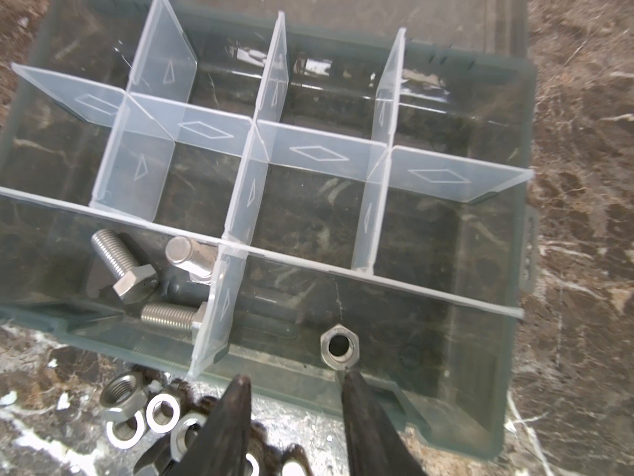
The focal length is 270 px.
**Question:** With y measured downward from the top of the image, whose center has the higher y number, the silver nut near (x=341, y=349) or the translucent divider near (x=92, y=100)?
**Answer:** the silver nut

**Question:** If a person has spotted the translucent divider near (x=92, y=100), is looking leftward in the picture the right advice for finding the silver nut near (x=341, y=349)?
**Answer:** no

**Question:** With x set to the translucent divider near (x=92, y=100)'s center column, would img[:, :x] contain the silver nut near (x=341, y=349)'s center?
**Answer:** no

